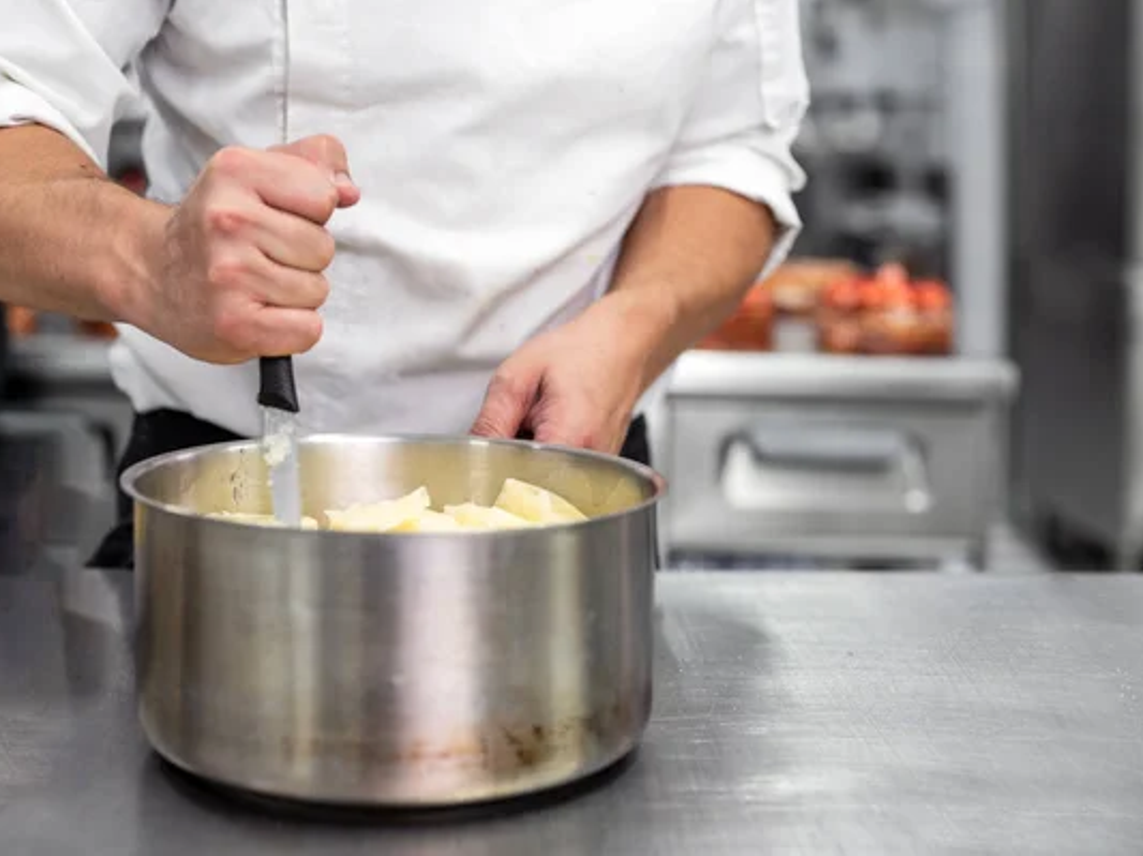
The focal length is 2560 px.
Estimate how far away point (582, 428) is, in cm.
143.5
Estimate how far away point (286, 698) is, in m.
1.115
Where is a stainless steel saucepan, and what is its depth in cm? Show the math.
Pixel: (393, 625)
Opposite edges: (140, 621), (650, 629)
Span in pixels = √((650 - 140)² + (629 - 621)²) = 510 px
Real span ≈ 22.4 cm
Distance = focal length × real span / span in pixels = 2560 × 22.4 / 510 = 112.4 cm
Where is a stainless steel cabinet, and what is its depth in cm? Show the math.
Pixel: (837, 455)
Opposite edges: (665, 455), (1004, 455)
Span in pixels = 1004 - 665 = 339 px
Real span ≈ 40.8 cm
Distance = focal length × real span / span in pixels = 2560 × 40.8 / 339 = 308.1 cm
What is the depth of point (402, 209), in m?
1.570
